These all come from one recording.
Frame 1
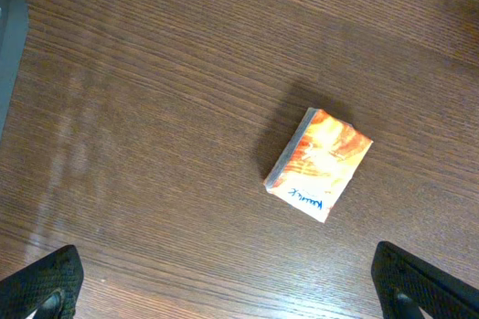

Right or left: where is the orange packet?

Right

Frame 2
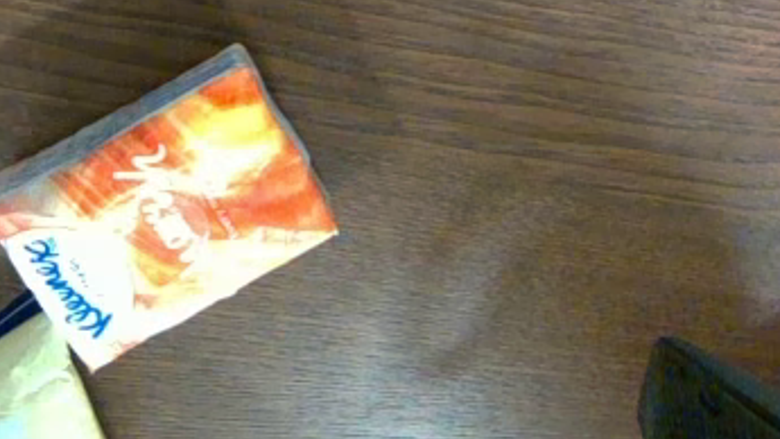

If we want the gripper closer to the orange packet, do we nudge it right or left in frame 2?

Left

